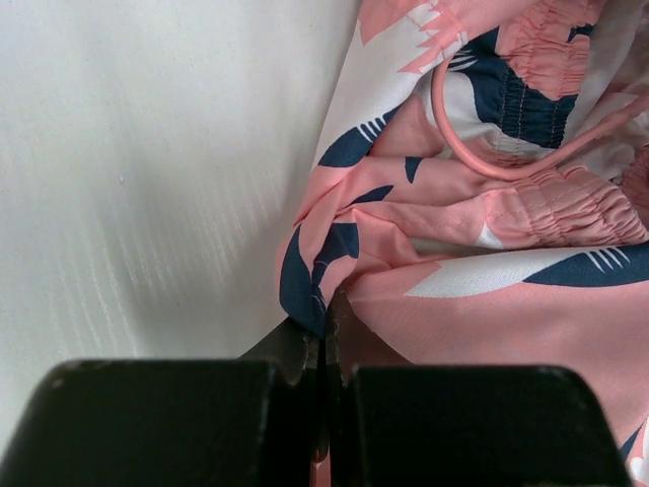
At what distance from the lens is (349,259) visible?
131 millimetres

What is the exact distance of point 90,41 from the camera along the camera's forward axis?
5.26 inches

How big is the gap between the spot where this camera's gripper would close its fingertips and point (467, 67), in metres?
0.101

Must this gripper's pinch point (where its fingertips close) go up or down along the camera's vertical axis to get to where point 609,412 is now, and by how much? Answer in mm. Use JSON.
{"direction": "down", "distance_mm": 48}

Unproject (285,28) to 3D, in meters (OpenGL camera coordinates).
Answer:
(-0.016, 0.079, -0.147)

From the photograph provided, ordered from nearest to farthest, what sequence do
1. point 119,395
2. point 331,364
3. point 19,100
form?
point 119,395
point 331,364
point 19,100

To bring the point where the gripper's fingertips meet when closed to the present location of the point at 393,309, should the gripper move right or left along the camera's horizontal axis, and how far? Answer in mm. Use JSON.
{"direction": "right", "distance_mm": 25}

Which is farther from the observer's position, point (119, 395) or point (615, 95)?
point (615, 95)

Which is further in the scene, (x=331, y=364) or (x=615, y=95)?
(x=615, y=95)

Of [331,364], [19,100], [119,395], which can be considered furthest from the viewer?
[19,100]

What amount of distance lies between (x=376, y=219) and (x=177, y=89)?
85 millimetres

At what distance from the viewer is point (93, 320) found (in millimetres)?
136

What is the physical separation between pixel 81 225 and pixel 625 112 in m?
0.201

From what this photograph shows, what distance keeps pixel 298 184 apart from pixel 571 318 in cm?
11.3

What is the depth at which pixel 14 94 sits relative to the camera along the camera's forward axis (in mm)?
130

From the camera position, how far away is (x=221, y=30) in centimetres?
14.2

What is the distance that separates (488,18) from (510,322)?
0.107 meters

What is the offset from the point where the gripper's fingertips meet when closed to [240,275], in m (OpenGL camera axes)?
(-0.030, 0.005, 0.003)

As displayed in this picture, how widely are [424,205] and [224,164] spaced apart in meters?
0.075

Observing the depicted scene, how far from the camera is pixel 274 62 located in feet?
0.479

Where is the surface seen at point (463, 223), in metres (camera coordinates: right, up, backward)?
(0.050, 0.006, -0.142)

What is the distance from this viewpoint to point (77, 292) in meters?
0.135

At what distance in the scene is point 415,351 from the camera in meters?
0.138

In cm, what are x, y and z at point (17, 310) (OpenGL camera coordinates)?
(-10.5, -2.4, -13.1)

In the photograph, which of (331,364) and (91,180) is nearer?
(331,364)

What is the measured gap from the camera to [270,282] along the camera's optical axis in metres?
0.148

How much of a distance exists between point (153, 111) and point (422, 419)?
14.1 cm
